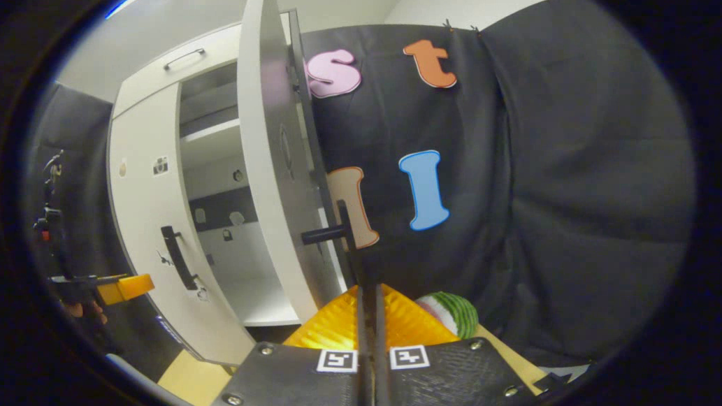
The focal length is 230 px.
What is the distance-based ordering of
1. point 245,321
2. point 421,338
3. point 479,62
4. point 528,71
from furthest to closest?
point 479,62 > point 528,71 > point 245,321 > point 421,338

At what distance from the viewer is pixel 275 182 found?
103mm

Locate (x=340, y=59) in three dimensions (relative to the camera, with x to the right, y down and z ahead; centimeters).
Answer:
(-7.1, -53.2, 59.2)

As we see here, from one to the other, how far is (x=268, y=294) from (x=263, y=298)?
0.065 ft

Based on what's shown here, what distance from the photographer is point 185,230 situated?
26.6 centimetres

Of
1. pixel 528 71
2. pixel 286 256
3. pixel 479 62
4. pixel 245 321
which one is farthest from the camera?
pixel 479 62

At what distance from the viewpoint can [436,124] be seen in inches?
25.13

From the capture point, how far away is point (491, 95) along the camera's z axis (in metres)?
0.595

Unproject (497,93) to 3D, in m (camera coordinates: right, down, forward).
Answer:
(0.486, -0.433, 0.593)

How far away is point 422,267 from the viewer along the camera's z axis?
0.711 meters

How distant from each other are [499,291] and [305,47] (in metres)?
1.309

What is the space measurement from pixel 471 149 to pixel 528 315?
79.3cm

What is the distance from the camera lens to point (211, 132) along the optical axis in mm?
317

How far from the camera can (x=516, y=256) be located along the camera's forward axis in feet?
2.215

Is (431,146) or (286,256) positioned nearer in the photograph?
(286,256)

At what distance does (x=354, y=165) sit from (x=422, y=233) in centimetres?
31.9

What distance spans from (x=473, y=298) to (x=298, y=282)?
916mm

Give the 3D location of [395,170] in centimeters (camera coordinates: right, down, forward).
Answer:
(10.5, -11.1, 65.6)

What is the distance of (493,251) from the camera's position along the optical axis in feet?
2.355

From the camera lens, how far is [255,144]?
0.099 metres

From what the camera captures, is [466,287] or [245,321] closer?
[245,321]

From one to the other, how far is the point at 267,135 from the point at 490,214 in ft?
2.497

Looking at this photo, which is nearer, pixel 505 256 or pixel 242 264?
pixel 242 264
